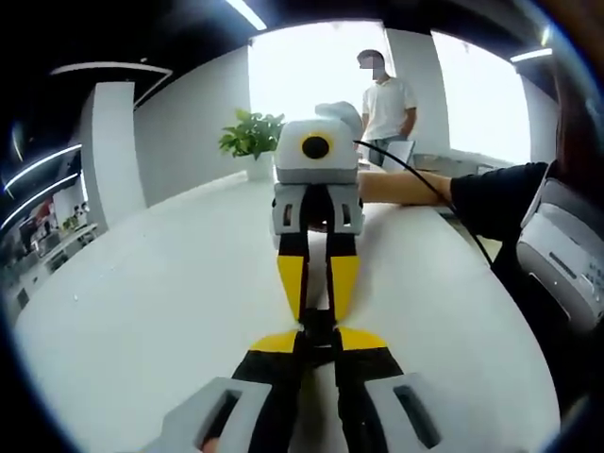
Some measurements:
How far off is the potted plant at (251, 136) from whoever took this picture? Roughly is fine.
77 centimeters.
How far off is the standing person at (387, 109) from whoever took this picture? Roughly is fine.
114 centimeters.
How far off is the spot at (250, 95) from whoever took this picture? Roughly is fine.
184 centimeters.
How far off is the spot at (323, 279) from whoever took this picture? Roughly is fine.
19 centimeters.
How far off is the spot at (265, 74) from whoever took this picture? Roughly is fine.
171 centimeters.
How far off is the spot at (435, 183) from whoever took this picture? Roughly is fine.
32 centimeters.
